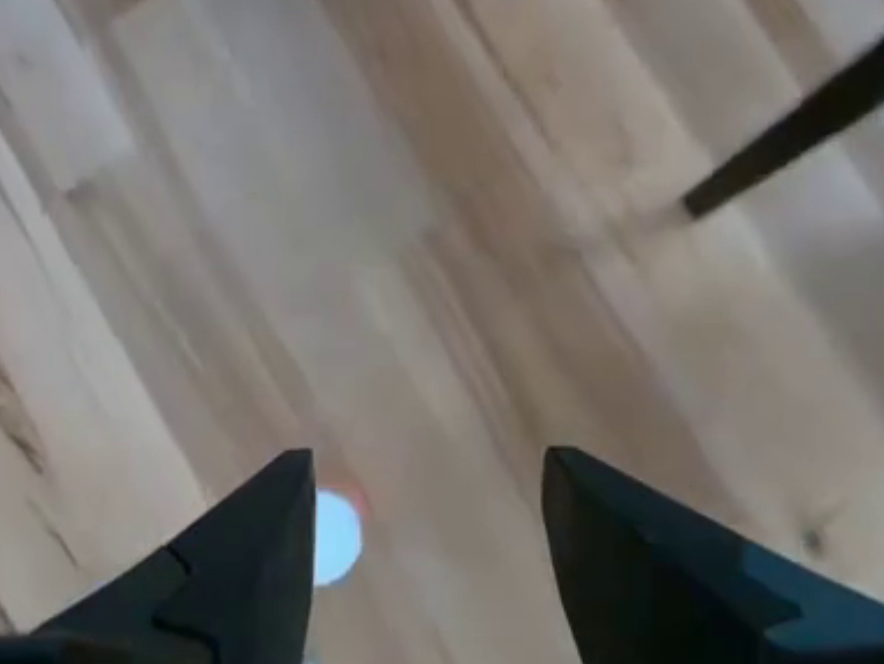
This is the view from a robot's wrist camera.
1. Find the gripper-frame vertical offset from the pointing axis to the pink bottle at (335, 537). No need to be exact.
Down by 10 centimetres
2. Determine whether the pink bottle at (335, 537) is positioned to the right of the gripper in the frame. Return a boolean.
False
3. Robot self-check: advance 8 centimetres in gripper direction; still short of the pink bottle at (335, 537)? Return a boolean.
True
